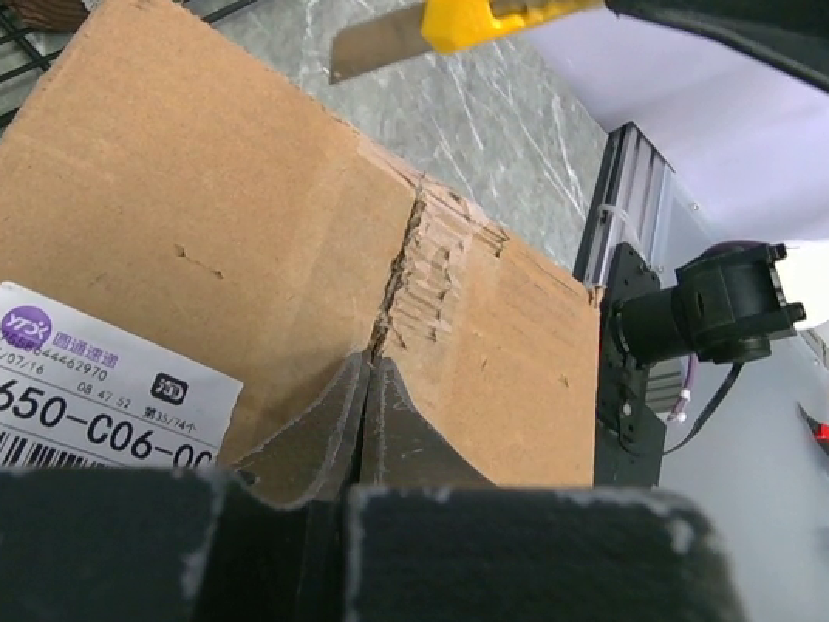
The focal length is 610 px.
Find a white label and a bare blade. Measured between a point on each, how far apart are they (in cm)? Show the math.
White label: pixel (45, 386), depth ≈ 10.6 cm
Bare blade: pixel (364, 47), depth ≈ 15.8 cm
Difference in the image plane ≈ 9.7 cm
Depth difference = 15.8 − 10.6 = 5.2 cm
Distance = √(difference in the image plane² + depth difference²) = √(9.7² + 5.2²) = 11.0 cm
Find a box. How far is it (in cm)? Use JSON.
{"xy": [169, 189], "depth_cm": 13.0}
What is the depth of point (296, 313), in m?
0.141
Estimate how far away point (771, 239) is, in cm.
77.9
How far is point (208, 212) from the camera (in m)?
0.134
